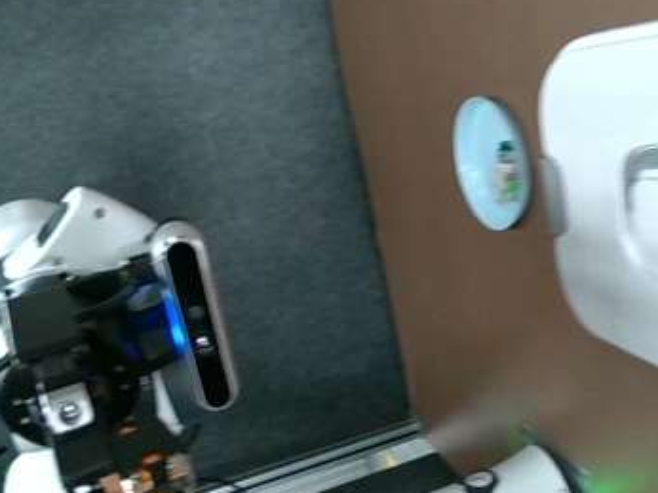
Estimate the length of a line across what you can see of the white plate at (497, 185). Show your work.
Actual span: about 17.9 cm
Edge pixels: (484, 98), (499, 229)
Span in pixels = sqrt((499 - 484)^2 + (229 - 98)^2) = 132 px
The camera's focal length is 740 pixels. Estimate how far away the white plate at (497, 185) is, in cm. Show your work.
Distance from the camera = focal length * actual span / span in pixels = 740 * 17.9 / 132 = 100.3 cm
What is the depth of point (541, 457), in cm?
111.8
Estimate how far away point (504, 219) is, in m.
1.023
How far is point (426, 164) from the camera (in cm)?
127.7
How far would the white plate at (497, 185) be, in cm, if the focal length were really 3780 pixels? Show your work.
Distance from the camera = focal length * actual span / span in pixels = 3780 * 17.9 / 132 = 512.6 cm
